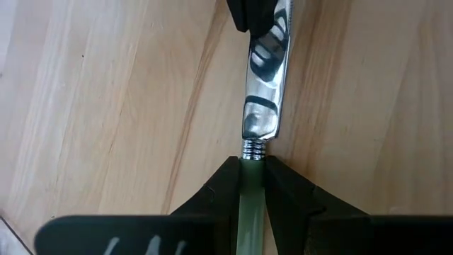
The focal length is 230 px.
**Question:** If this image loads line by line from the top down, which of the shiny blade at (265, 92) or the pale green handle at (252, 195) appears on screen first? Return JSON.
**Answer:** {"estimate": "the shiny blade"}

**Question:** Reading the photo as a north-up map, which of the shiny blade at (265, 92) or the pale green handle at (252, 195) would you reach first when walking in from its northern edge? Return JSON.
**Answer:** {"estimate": "the shiny blade"}

